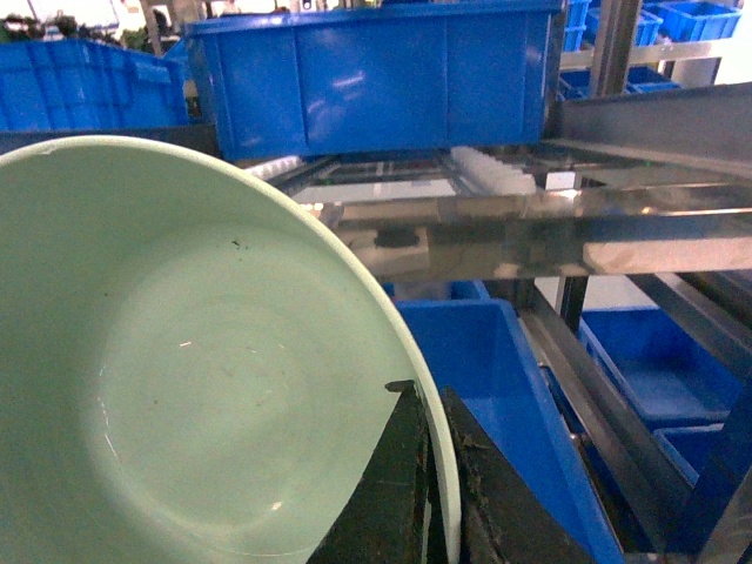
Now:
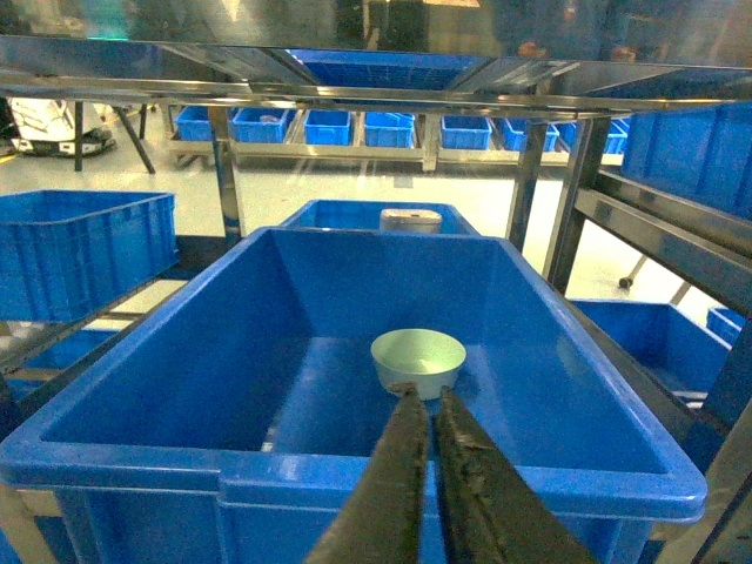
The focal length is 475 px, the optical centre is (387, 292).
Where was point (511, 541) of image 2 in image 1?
on the gripper
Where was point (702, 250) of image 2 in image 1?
[699, 311]
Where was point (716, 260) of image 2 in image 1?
[712, 324]
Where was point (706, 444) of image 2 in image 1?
[700, 535]
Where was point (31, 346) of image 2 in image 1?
hidden
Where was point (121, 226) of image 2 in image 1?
hidden
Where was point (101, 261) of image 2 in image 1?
hidden
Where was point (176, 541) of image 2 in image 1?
out of view
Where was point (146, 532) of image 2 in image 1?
out of view
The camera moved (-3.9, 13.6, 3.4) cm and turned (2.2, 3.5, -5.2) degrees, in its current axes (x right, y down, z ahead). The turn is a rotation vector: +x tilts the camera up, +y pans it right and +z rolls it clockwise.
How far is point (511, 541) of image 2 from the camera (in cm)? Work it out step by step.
Match in image 1: it moves with the camera, so can't triangulate
Depth by eye ≈ 6.3 cm
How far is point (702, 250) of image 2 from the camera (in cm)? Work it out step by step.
Match in image 1: (699, 311)
Lens distortion: small
Corrected for the turn = (699, 311) rotated by (-2.2, -3.5, 5.2) degrees = (656, 354)
Parallax in y = 354 - 250 = 104 px
Pixels from centre = 354 - 292 = 62 px
Depth = (focal length · move down - pixels from centre · move ahead) / parallax = (475 · 13.6 - 62 · 3.4) / 104 = (6460 - 210.8) / 104 = 6249.2 / 104 = 60.1 cm
